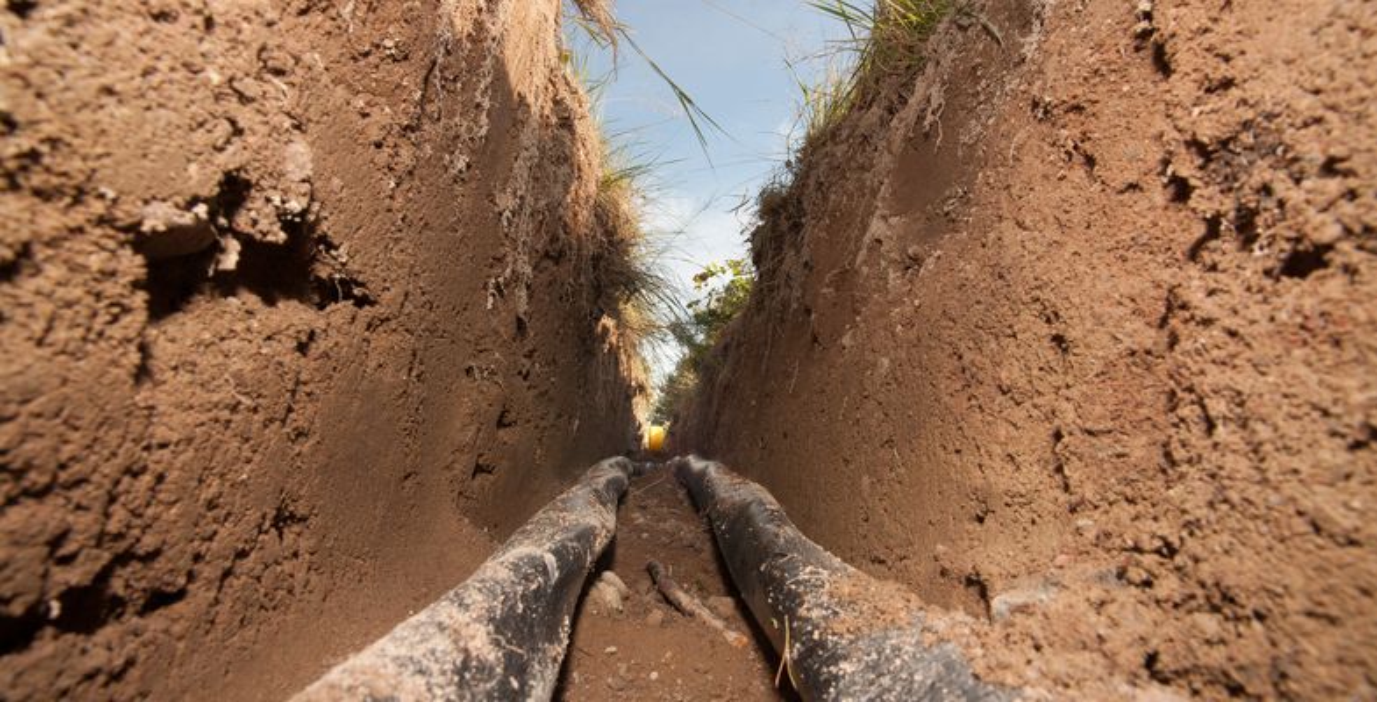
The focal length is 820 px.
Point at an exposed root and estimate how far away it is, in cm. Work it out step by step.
Pixel: (690, 604)
Opposite edges: (646, 567), (744, 646)
Apparent size = √((744 − 646)² + (646 − 567)²) = 126 px
True size ≈ 8.0 cm
Depth = focal length × true size / apparent size = 820 × 8.0 / 126 = 52.1 cm
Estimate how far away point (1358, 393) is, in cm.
23.5
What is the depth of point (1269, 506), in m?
0.25
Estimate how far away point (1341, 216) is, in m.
0.24
